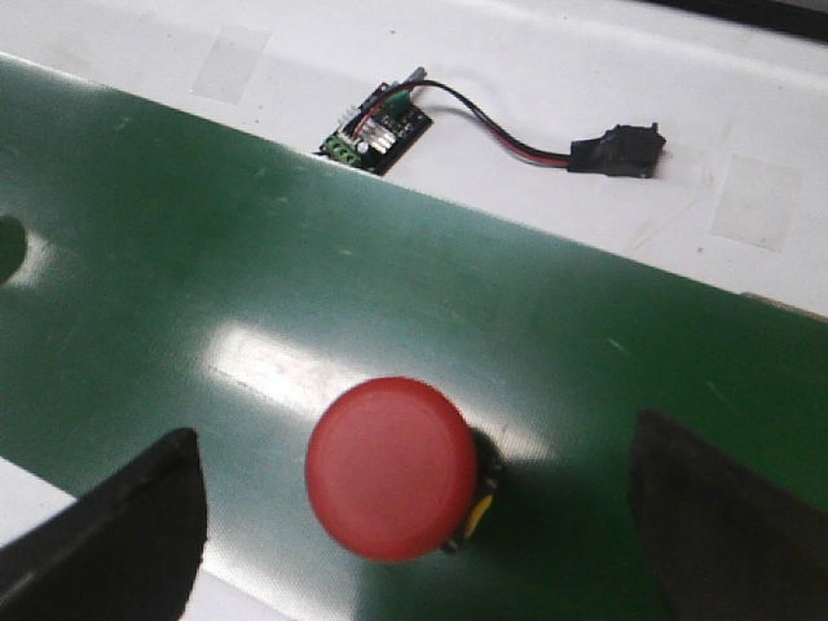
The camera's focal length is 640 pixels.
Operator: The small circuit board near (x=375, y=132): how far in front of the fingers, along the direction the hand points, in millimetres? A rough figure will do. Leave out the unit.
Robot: 225
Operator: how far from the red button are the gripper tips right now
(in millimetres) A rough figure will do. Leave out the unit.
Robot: 14
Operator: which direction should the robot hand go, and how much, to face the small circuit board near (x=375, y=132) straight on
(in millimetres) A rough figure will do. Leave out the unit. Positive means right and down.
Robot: -21, -36
